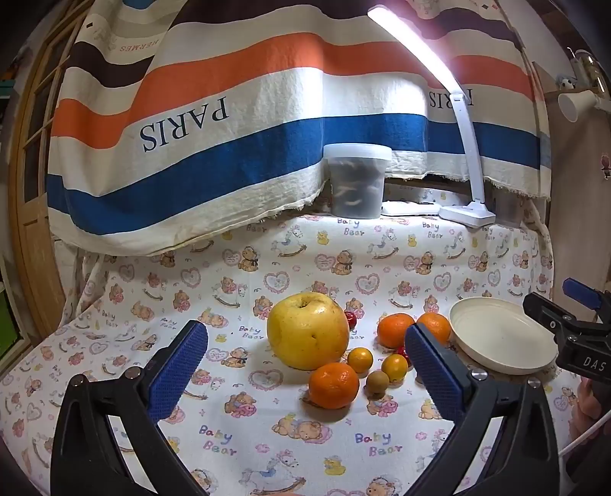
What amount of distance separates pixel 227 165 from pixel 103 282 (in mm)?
304

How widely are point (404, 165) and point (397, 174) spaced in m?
0.020

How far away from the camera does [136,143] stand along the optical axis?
213mm

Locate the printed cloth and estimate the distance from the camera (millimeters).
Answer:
(267,438), 148 millimeters

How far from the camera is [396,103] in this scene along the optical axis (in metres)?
0.301

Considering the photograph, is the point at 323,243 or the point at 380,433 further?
the point at 323,243

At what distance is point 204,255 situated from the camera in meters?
0.321

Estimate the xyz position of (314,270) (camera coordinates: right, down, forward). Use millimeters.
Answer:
(14, 22, 330)

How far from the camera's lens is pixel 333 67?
0.292m

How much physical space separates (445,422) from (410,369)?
8.5 cm

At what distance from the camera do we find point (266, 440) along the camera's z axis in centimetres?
14.6

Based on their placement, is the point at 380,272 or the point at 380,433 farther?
the point at 380,272

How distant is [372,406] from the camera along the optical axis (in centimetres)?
18.1

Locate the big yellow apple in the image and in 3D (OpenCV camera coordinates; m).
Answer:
(307, 331), at (0.003, 0.071, 0.211)

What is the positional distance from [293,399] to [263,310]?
0.518ft

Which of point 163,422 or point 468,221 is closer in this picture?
point 163,422

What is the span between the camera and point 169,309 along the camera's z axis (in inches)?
12.70

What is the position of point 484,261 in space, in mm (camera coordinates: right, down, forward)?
(323, 12, 331)

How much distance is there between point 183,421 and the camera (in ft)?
0.494
